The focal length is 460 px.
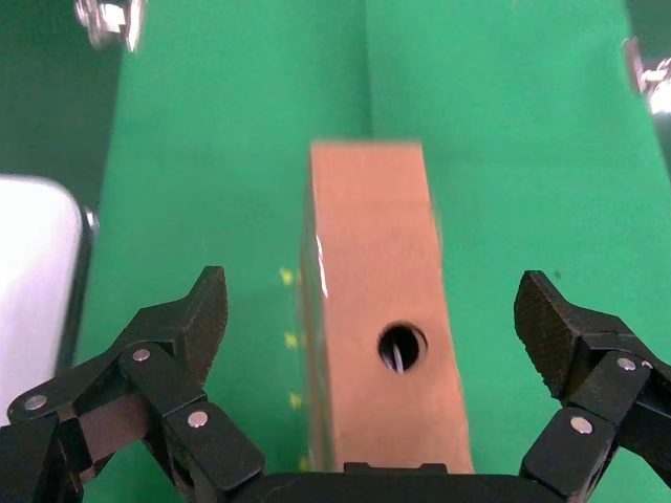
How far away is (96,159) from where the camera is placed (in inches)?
18.54

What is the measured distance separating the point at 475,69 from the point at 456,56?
2.8 cm

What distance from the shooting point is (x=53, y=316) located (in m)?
0.415

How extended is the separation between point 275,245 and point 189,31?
10.94 inches

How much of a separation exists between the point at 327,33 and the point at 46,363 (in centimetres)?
45.0

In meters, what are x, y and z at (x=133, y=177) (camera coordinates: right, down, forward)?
(-0.203, -0.074, 0.465)

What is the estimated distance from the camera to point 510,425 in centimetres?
39.7

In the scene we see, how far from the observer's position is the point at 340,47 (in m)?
0.528

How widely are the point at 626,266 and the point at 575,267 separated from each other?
53 millimetres

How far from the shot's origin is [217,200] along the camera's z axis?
1.499 feet

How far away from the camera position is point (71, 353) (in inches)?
16.18

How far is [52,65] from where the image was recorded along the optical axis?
50.7 centimetres

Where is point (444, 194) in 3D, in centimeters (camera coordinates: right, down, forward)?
(11.1, -5.8, 46.4)

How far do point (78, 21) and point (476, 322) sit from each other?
548mm

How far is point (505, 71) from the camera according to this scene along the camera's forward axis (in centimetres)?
52.4

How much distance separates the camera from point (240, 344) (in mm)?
415

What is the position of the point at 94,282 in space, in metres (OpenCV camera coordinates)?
(-0.225, 0.029, 0.430)

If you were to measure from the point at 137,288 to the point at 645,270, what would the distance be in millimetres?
494
